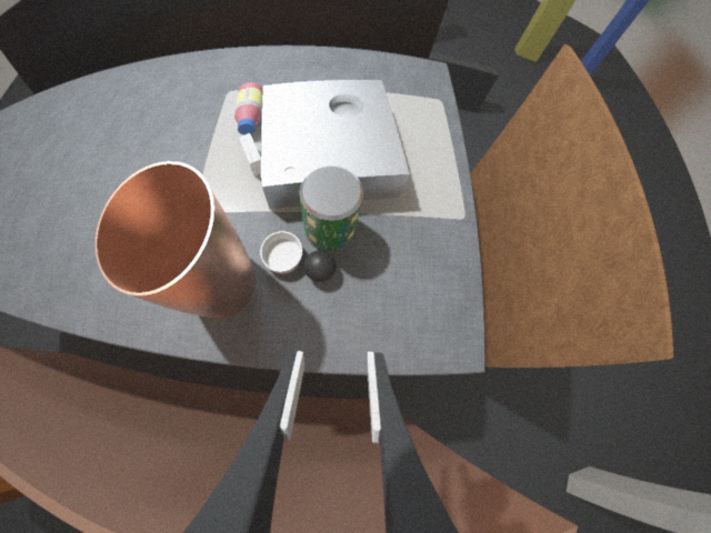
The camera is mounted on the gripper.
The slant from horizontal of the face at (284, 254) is 0 degrees.
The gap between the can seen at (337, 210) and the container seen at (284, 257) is 1.4 centimetres.
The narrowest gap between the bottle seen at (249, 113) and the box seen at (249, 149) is 2.1 centimetres.
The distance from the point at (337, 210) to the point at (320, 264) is 8.2 centimetres.
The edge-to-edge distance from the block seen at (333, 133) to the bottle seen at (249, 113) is 0.9 centimetres.
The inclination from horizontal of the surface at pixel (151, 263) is 88 degrees.
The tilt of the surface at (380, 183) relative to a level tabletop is 90 degrees.
